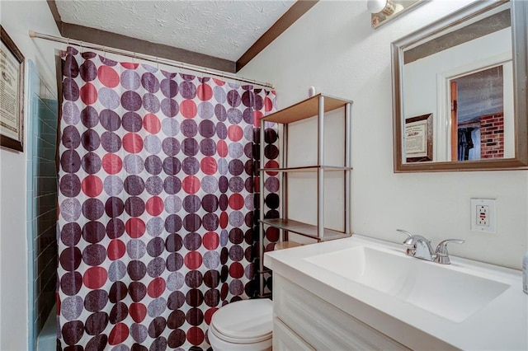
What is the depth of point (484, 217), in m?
0.838
